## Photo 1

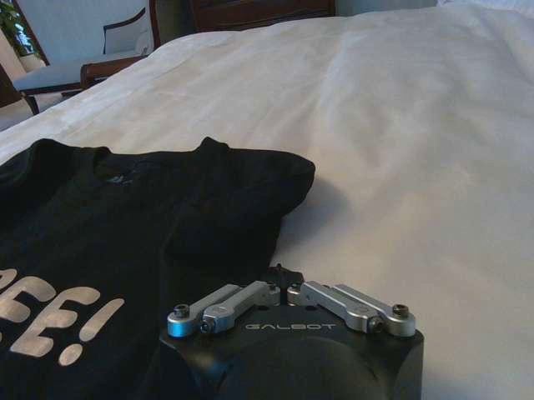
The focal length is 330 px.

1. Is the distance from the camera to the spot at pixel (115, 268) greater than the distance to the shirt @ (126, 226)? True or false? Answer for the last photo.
False.
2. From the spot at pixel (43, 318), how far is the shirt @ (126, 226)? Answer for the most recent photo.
Approx. 0.095 meters.
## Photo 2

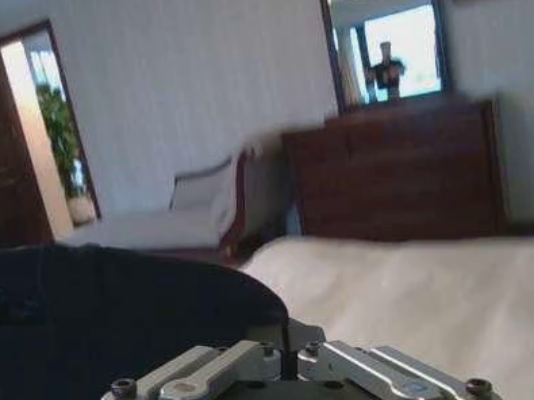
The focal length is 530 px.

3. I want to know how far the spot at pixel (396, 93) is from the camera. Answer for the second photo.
Approx. 3.249 meters.
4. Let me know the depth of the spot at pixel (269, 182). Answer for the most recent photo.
Approx. 3.274 meters.
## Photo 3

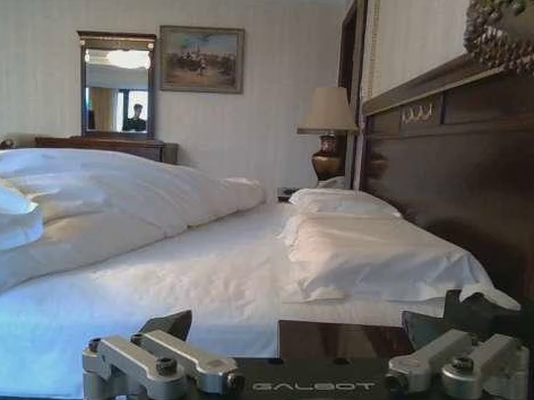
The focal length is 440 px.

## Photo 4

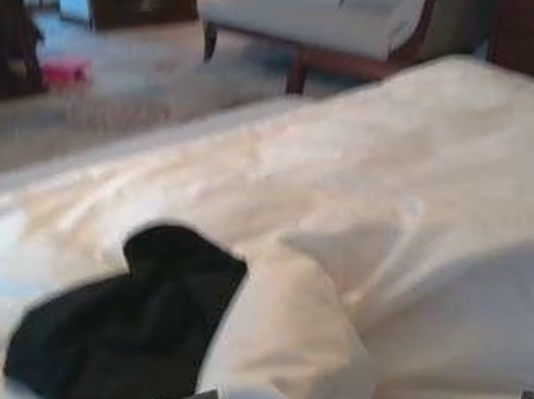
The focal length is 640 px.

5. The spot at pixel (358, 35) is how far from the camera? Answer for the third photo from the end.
Approx. 3.256 meters.
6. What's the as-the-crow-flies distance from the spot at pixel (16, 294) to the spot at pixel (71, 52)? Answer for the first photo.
Approx. 4.281 meters.
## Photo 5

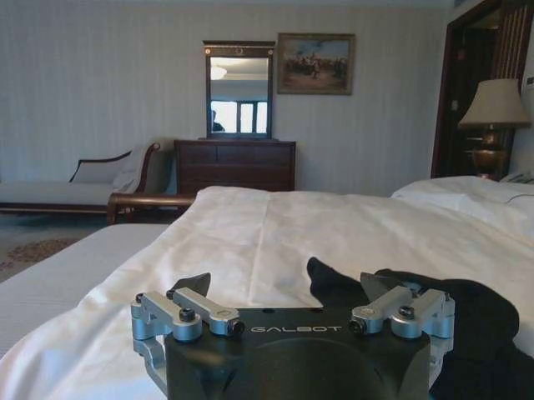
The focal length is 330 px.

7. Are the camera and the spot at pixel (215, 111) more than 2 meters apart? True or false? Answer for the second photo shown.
True.
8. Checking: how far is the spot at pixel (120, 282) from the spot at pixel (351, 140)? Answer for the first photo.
Approx. 0.260 meters.
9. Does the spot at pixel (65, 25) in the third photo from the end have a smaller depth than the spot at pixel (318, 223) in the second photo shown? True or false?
False.
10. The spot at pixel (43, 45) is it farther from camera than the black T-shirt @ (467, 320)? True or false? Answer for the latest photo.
True.
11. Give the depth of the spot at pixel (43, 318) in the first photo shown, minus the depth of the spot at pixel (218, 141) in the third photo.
-4.207 meters.
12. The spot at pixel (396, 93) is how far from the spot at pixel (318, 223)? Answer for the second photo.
Approx. 0.924 meters.
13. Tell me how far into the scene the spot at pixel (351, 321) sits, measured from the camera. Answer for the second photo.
Approx. 1.044 meters.
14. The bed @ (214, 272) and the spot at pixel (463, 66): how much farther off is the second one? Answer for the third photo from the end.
Approx. 0.169 meters.
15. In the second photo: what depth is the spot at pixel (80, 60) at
Approx. 4.316 meters.
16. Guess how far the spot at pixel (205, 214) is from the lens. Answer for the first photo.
Approx. 0.248 meters.
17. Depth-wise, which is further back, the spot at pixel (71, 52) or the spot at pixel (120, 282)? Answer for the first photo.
The spot at pixel (71, 52).
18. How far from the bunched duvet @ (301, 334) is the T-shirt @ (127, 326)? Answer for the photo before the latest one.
Approx. 0.322 meters.
